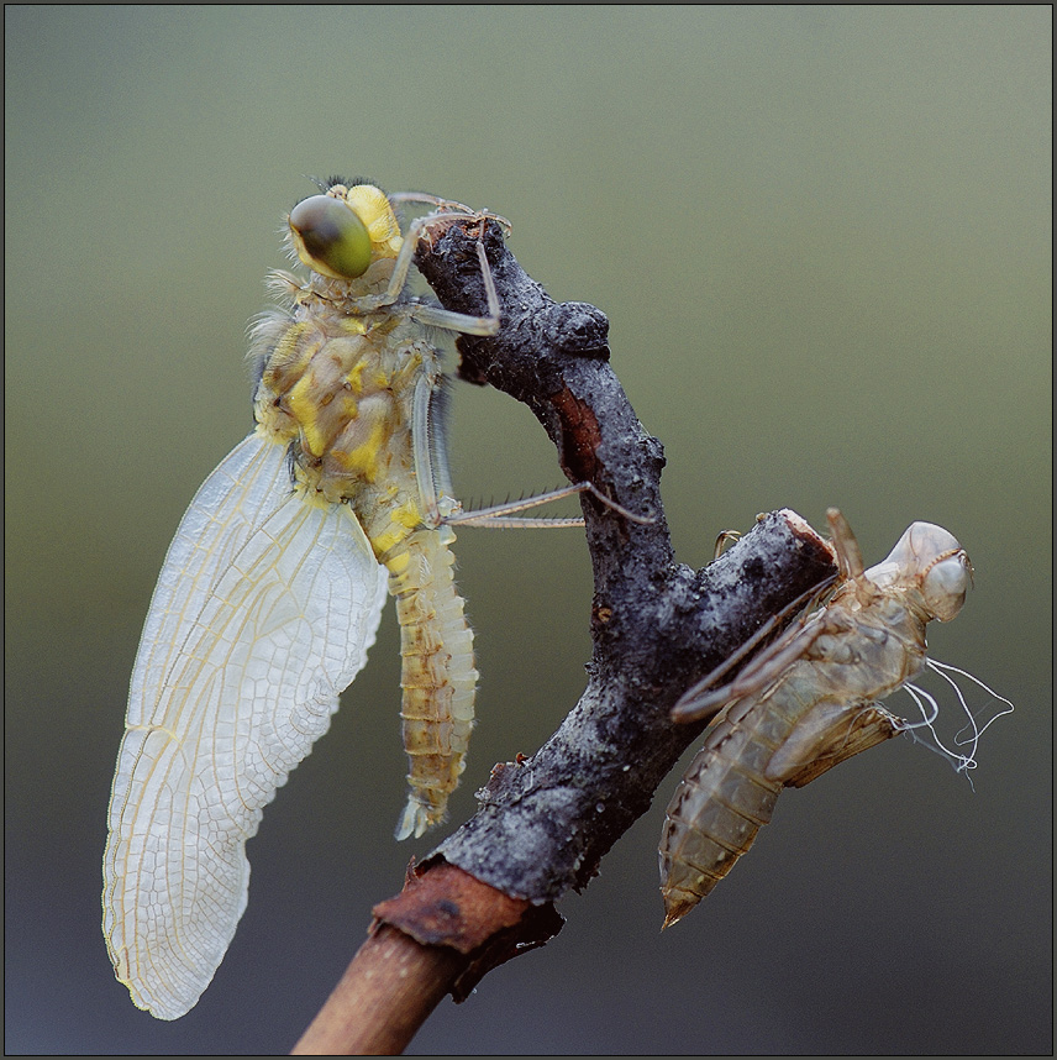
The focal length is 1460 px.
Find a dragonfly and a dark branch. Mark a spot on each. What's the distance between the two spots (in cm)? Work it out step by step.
Dragonfly: pixel (294, 586), depth: about 6.0 cm
Dark branch: pixel (624, 667), depth: about 4.7 cm
Difference in the image plane: about 1.3 cm
Depth difference = 6.0 - 4.7 = 1.3 cm
Straight-line distance = sqrt(difference in the image plane^2 + depth difference^2) = sqrt(1.3^2 + 1.3^2) = 1.8 cm
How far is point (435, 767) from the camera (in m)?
0.059
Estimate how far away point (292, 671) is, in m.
0.059
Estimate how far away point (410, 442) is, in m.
0.061
